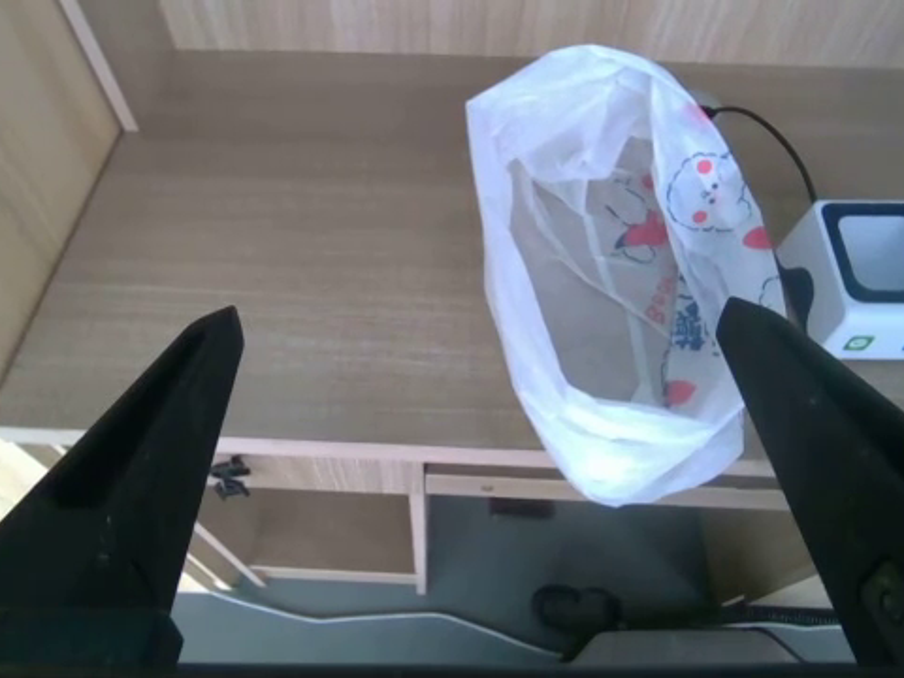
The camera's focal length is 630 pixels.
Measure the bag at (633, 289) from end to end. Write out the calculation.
Actual span ≈ 33.9 cm
Opposite edges: (561, 49), (692, 485)
Span in the image = sqrt((692 - 561)^2 + (485 - 49)^2) = 455 px
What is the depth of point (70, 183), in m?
0.55
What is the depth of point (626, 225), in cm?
55.6
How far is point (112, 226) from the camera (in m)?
0.56
